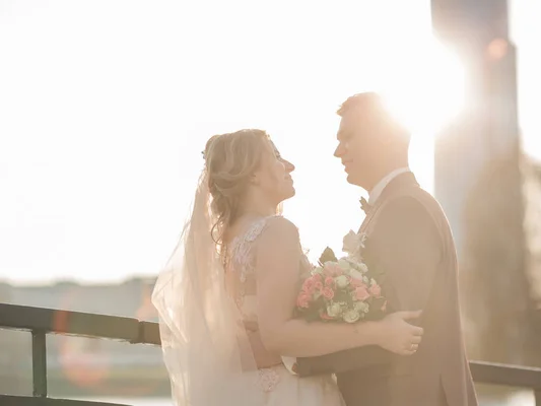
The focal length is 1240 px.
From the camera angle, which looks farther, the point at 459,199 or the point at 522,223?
the point at 459,199

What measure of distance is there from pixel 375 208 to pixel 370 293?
489mm

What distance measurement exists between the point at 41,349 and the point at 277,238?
1.10 metres

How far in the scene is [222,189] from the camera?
562 centimetres

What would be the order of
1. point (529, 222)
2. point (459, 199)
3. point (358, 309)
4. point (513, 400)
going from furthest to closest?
point (459, 199), point (529, 222), point (513, 400), point (358, 309)

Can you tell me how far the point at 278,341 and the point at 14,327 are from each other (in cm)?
109

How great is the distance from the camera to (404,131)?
18.1 ft

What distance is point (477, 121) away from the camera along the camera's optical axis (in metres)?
54.3

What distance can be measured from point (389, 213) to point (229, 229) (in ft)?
2.51

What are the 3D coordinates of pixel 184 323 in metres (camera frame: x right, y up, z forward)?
(-0.39, -0.54, 5.56)

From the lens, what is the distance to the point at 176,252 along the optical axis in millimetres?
5739

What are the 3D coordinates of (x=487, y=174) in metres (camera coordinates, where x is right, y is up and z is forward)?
(7.74, 1.03, 44.15)

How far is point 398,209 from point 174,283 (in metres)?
1.09

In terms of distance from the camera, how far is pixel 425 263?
5.27 meters

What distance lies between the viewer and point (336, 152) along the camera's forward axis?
5597 millimetres

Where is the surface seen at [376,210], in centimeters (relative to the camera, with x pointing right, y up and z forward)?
(46, -3, 545)

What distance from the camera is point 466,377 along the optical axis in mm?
5401

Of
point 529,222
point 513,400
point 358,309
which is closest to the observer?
point 358,309

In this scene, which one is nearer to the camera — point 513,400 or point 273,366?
point 273,366

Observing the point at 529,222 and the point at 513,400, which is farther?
the point at 529,222

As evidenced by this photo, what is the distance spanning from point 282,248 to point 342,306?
362 mm

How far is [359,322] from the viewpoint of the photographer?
517 cm

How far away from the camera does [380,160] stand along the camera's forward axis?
217 inches
